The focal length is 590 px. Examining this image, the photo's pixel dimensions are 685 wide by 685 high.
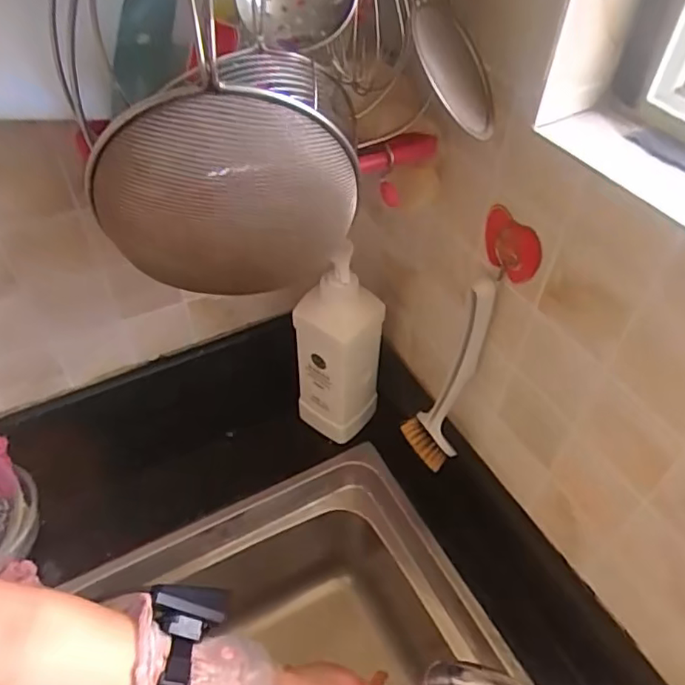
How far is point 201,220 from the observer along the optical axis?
1.204ft

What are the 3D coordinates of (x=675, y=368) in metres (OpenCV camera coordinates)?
(0.210, 0.017, 0.370)

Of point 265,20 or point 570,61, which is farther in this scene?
point 570,61

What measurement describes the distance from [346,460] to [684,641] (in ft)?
1.305

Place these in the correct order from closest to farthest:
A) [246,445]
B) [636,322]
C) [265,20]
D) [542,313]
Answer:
1. [265,20]
2. [636,322]
3. [542,313]
4. [246,445]

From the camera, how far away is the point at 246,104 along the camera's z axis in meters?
0.329

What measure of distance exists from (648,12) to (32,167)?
47.3 cm

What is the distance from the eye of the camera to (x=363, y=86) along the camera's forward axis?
393 mm

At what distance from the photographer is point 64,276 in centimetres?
59.0

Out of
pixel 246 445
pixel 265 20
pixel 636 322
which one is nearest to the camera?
pixel 265 20

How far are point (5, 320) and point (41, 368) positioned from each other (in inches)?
2.85

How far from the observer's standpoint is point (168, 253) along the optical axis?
39.4 cm

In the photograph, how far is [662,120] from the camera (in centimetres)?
39.5

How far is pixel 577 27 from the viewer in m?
0.365

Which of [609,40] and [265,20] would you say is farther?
[609,40]

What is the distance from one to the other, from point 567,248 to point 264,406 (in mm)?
473

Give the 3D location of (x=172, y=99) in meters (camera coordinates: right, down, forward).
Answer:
(-0.092, -0.132, 0.317)

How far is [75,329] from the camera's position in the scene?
2.094ft

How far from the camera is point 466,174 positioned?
48.9 cm

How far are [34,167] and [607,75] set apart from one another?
0.453 meters

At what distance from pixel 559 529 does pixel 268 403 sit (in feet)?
1.263

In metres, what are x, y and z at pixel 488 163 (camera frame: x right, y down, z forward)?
(0.116, -0.143, 0.467)

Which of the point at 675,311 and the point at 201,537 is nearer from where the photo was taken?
the point at 675,311
